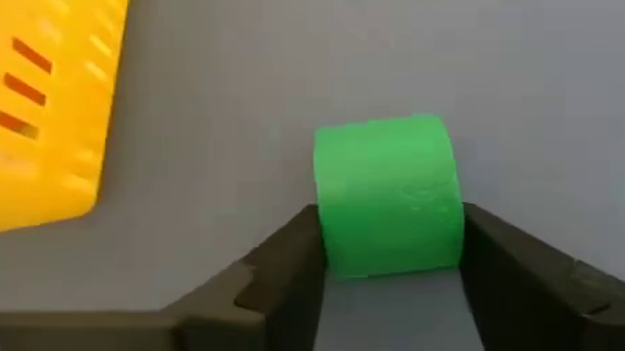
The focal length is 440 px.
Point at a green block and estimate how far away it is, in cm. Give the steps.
Location: (383, 161)
Edges: (380, 121), (397, 272)
Size in the image = √((397 − 380)² + (272 − 121)²) = 152 px
Actual size ≈ 3.4 cm
Distance from the camera = focal length × actual size / size in the image = 440 × 3.4 / 152 = 9.8 cm
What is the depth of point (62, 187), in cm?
9.4
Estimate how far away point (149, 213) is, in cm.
10.9
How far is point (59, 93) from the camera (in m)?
0.092
